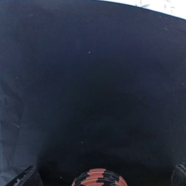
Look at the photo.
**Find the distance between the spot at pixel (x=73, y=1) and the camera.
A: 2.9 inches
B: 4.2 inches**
B

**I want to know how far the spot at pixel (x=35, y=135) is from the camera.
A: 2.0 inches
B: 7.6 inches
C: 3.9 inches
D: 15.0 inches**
C

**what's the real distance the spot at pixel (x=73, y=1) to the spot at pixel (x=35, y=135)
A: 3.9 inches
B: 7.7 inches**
A

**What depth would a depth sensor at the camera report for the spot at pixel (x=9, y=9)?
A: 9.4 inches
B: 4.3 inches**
B

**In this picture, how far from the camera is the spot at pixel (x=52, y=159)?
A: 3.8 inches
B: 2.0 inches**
A

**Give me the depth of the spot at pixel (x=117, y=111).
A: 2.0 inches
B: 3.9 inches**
B

